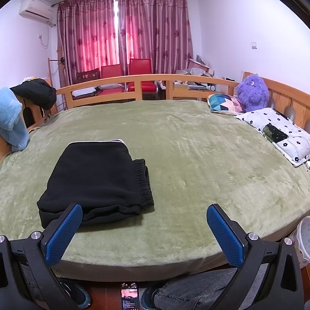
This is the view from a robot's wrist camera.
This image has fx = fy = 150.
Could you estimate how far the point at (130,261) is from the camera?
~25.7 centimetres

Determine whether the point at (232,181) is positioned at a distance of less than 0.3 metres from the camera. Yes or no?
no

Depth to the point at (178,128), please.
~80.6 centimetres

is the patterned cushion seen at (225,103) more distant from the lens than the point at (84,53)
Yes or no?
no

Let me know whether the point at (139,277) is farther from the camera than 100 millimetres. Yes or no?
yes

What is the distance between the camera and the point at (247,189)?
~40.9 centimetres

